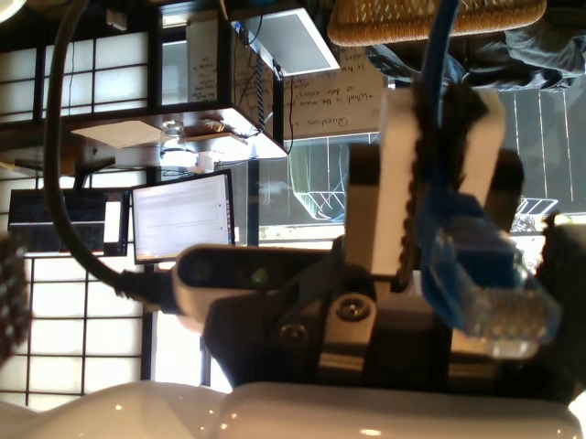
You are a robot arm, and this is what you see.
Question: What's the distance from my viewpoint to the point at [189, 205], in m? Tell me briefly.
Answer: The estimated depth of the point at [189, 205] from the camera is 2.160 metres.

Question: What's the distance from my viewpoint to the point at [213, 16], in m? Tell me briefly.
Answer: The estimated depth of the point at [213, 16] from the camera is 2.637 metres.

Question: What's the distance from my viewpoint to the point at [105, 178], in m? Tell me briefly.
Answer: The estimated depth of the point at [105, 178] from the camera is 2.535 metres.

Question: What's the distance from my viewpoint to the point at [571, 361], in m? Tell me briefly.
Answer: The estimated depth of the point at [571, 361] from the camera is 0.115 metres.

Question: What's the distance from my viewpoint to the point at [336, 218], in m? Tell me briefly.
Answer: The estimated depth of the point at [336, 218] from the camera is 2.561 metres.

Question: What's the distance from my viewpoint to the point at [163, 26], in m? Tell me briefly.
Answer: The estimated depth of the point at [163, 26] from the camera is 2.699 metres.

